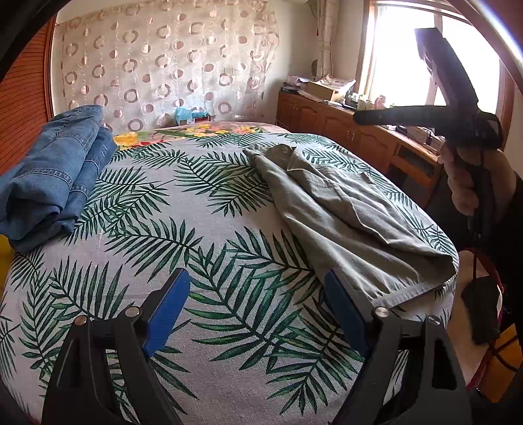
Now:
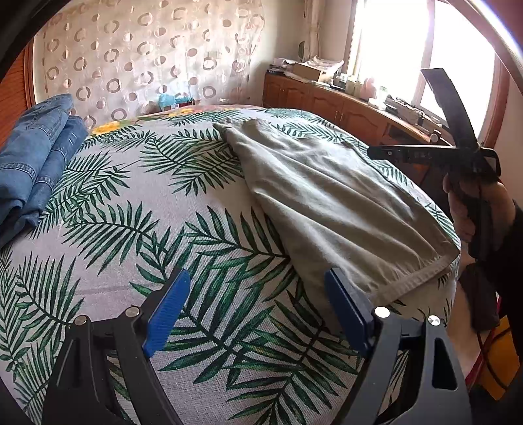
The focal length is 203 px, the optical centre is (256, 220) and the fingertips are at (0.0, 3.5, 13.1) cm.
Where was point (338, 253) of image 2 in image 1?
[352, 268]
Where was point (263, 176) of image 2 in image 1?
[292, 203]
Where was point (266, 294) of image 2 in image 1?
[296, 299]
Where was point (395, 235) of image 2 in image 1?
[398, 254]
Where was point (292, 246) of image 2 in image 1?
[316, 262]
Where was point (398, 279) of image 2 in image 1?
[399, 290]
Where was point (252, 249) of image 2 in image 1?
[284, 264]
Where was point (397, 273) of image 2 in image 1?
[399, 285]
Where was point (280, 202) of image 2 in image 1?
[306, 225]
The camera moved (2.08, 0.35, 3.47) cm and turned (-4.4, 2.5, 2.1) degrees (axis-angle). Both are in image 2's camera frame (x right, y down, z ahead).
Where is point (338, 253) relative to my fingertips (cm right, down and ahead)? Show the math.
Match in image 1: (352, 268)
Lens distortion: too large to triangulate
Depth ≈ 13.5 cm
Right of the camera ≈ 5.8 cm
Down from the camera ≈ 2.4 cm
From the fingertips = (right, down, depth) - fingertips = (5.8, 2.4, 13.5) - (0.0, 3.5, 13.1) = (5.8, -1.1, 0.4) cm
Is that point where the fingertips would close? no
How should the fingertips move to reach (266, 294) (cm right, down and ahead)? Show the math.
Match in image 1: (296, 299)
Lens distortion: too large to triangulate
Depth ≈ 12.2 cm
Right of the camera ≈ 0.6 cm
Down from the camera ≈ 4.7 cm
From the fingertips = (right, down, depth) - fingertips = (0.6, 4.7, 12.2) - (0.0, 3.5, 13.1) = (0.6, 1.2, -0.9) cm
Is that point where the fingertips would close? yes
